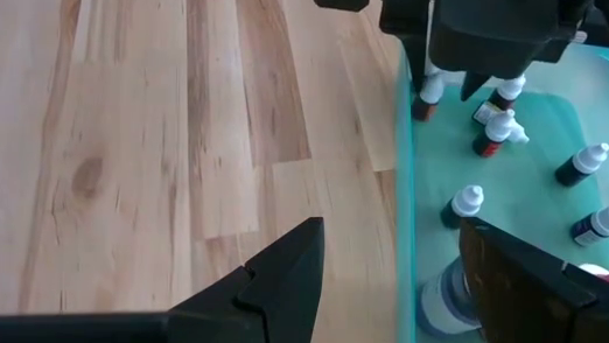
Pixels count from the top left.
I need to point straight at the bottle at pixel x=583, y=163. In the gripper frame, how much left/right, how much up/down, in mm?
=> Go 155 mm to the right and 41 mm down.
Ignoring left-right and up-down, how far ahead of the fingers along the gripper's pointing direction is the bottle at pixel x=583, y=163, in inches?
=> 6.7 in from the fingertips.
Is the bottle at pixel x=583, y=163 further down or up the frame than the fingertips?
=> In the frame, the bottle at pixel x=583, y=163 appears further up.
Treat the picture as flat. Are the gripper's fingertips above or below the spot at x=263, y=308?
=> In the picture, the gripper's fingertips are above the spot at x=263, y=308.
